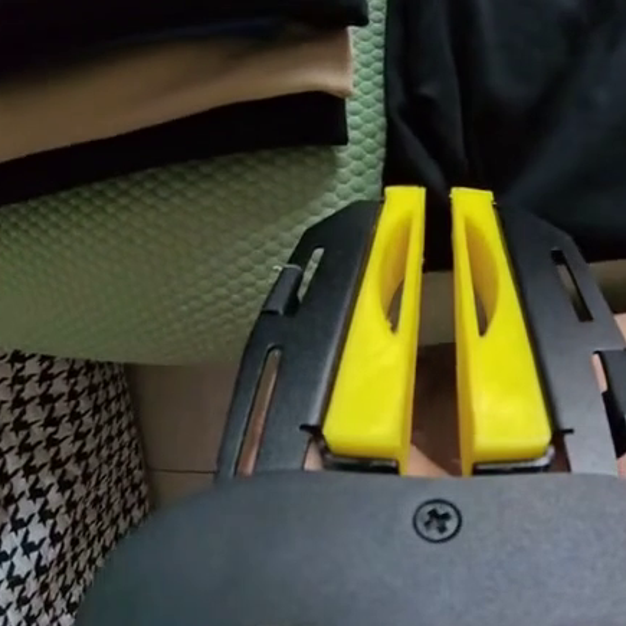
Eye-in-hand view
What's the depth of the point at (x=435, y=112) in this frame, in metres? 0.183 metres
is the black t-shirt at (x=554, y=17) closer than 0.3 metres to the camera yep
